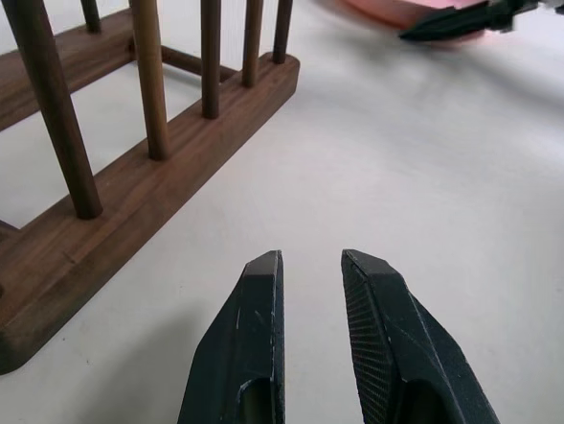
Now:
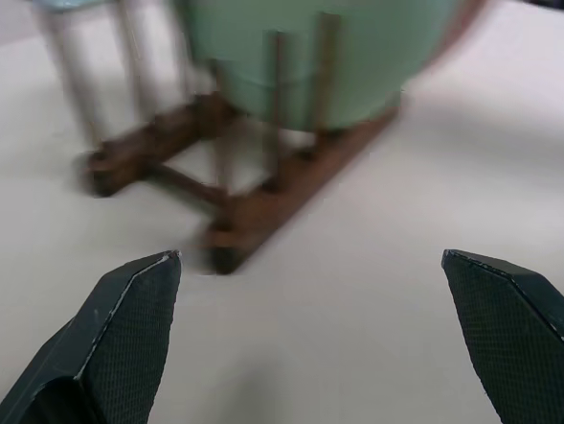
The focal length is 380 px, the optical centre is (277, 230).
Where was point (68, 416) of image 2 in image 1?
on the gripper
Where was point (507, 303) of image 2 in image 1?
on the gripper
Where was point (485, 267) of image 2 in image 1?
on the gripper
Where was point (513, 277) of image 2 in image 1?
on the gripper
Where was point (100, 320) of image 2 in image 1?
on the gripper
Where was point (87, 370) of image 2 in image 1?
on the gripper
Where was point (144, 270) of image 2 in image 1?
on the gripper
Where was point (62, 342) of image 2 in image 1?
on the gripper
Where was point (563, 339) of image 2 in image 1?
on the gripper
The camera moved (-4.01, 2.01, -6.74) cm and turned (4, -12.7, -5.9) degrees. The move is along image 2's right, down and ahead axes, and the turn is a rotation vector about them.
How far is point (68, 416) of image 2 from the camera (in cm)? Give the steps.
Same point in image 1: it moves with the camera, so can't triangulate
Depth by eye ≈ 5.7 cm
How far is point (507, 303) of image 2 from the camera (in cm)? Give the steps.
Same point in image 1: it moves with the camera, so can't triangulate
Depth by eye ≈ 7.4 cm
